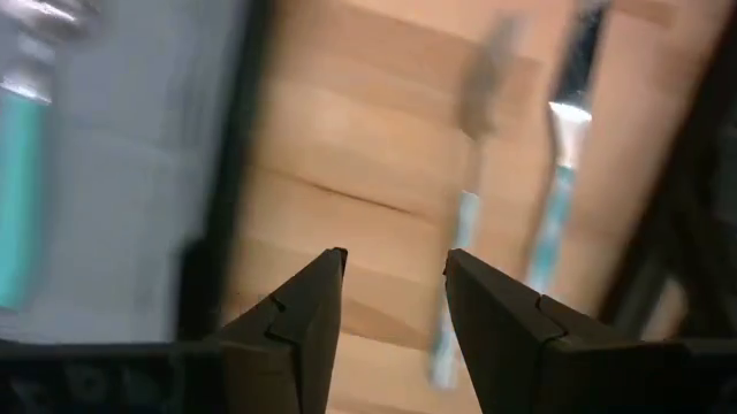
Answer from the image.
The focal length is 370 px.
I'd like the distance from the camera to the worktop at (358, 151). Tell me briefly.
20.2 cm, roughly.

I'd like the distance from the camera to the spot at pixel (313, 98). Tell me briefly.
19.4 cm, roughly.

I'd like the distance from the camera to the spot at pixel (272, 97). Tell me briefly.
19.4 cm, roughly.

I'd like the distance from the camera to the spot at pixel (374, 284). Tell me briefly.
22.0 cm, roughly.

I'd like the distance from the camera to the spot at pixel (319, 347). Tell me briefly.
7.3 cm, roughly.

